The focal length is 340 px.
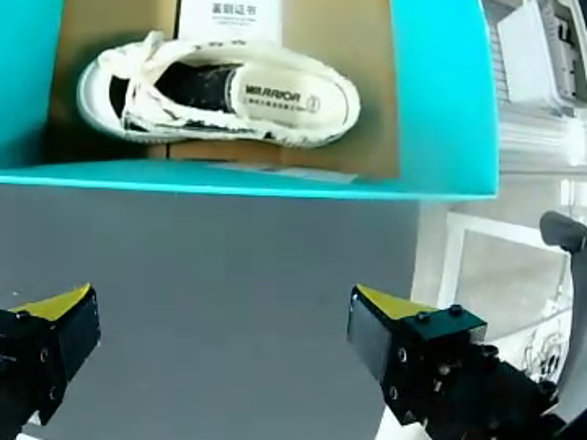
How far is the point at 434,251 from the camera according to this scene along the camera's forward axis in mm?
1227

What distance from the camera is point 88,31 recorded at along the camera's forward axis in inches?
10.98

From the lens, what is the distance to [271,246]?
1.172ft

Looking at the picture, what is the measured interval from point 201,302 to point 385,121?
275 millimetres

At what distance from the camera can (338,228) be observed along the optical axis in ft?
1.211

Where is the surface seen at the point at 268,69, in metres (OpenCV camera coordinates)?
(-0.019, -0.130, 0.278)

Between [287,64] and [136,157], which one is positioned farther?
[136,157]

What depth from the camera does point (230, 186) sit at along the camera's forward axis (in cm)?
18.6

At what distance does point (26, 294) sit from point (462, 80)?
50.1cm

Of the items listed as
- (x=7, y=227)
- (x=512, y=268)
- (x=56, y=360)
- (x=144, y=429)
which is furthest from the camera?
(x=512, y=268)

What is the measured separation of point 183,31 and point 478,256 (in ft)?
4.486

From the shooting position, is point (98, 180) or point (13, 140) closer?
point (98, 180)

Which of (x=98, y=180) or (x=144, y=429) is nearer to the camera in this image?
(x=98, y=180)

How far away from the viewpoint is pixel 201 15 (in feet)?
0.997

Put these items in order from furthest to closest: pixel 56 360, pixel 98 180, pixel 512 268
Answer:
pixel 512 268 > pixel 98 180 > pixel 56 360

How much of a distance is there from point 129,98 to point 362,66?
24.3cm

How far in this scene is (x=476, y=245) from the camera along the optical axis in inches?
49.87

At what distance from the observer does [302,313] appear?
37.7 cm

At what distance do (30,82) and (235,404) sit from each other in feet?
1.403

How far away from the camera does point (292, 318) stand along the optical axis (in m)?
0.375

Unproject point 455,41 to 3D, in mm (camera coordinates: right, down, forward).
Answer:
(149, -145, 247)

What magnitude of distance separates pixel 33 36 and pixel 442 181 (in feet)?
1.340

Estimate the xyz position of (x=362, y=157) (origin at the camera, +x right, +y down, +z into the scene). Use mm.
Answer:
(74, -64, 354)
